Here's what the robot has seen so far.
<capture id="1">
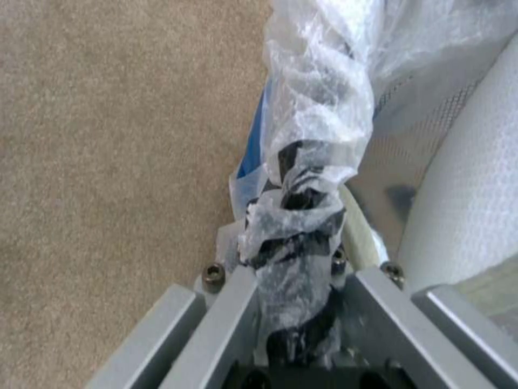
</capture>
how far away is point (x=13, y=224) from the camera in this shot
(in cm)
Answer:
25.1 cm.
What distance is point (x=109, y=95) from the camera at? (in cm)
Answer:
30.7 cm.
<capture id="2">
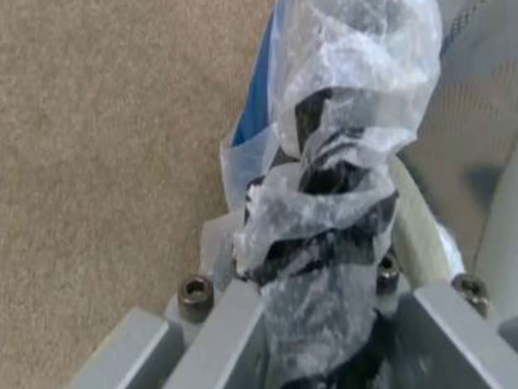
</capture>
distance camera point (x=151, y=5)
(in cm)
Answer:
35.1 cm.
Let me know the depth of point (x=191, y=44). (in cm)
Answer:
35.7 cm.
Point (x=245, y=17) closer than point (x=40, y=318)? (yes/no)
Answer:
No.
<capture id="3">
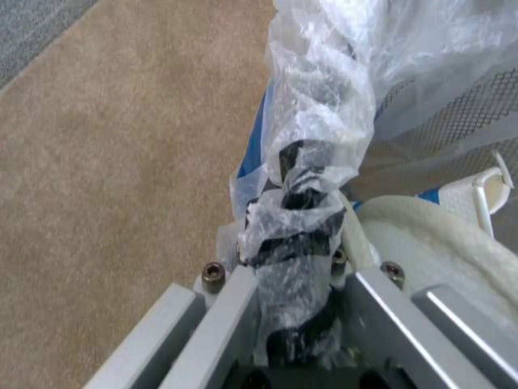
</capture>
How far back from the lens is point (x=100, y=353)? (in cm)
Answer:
31.4 cm.
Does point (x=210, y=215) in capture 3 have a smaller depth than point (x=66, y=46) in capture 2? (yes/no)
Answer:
No.
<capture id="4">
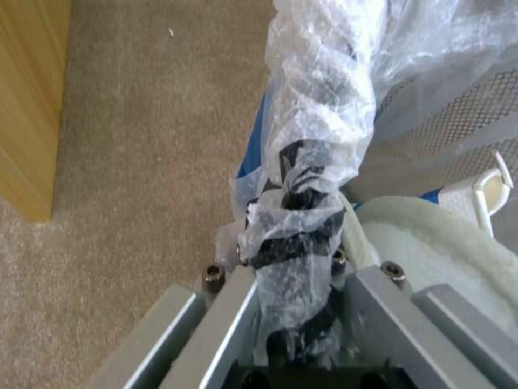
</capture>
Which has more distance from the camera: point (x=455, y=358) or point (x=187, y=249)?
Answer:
Point (x=187, y=249).
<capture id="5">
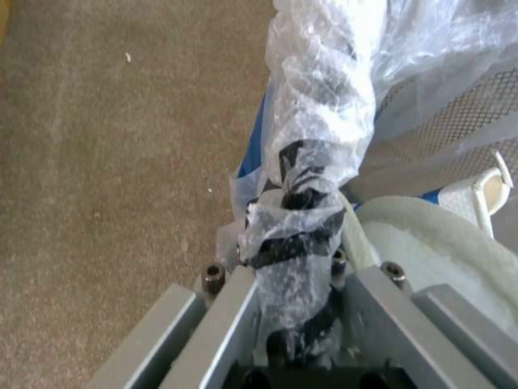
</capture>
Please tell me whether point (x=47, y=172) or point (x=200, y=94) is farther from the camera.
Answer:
Point (x=200, y=94).
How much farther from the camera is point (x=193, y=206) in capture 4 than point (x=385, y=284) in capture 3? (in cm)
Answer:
30.9 cm.
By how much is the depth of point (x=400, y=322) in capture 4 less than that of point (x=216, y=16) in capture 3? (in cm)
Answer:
55.6 cm.
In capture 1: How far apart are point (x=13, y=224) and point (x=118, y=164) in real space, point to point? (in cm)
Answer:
10.2 cm.
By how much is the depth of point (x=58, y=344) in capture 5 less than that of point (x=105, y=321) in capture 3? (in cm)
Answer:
4.6 cm.
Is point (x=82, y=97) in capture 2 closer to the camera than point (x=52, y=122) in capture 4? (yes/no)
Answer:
Yes.
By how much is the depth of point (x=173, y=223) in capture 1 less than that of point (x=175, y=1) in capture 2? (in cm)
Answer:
5.5 cm.
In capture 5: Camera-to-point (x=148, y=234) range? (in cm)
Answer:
34.9 cm.
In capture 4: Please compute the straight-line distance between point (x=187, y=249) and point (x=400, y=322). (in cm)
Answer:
33.1 cm.
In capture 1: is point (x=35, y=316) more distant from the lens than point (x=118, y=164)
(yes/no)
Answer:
No.
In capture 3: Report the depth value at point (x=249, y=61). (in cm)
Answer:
59.4 cm.
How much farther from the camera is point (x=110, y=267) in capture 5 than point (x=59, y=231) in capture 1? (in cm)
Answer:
6.0 cm.
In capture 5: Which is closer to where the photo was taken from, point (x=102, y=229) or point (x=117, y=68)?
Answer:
Point (x=102, y=229).
